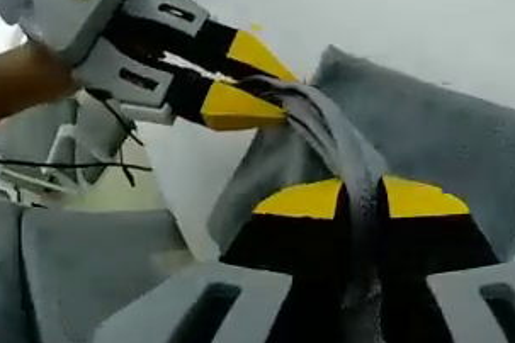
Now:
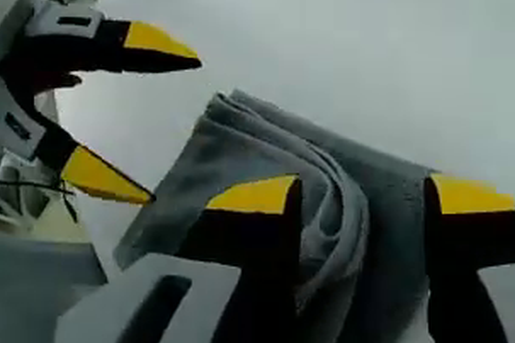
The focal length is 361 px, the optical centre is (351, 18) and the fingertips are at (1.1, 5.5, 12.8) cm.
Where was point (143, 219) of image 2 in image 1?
[231, 190]
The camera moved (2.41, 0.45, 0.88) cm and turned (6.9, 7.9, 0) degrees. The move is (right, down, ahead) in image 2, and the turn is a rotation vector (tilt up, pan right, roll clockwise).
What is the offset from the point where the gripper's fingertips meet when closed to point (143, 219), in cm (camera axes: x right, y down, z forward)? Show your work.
Same point in image 1: (231, 190)
Lens distortion: too large to triangulate
Depth by eye ≈ 18.5 cm
Right of the camera ≈ -14.1 cm
Down from the camera ≈ 13.7 cm
Offset = (right, down, depth) − fingertips = (-14.1, 13.7, 18.5) − (1.1, 5.5, 12.8) = (-15.2, 8.2, 5.7) cm
Would closing now pinch that exact spot? no
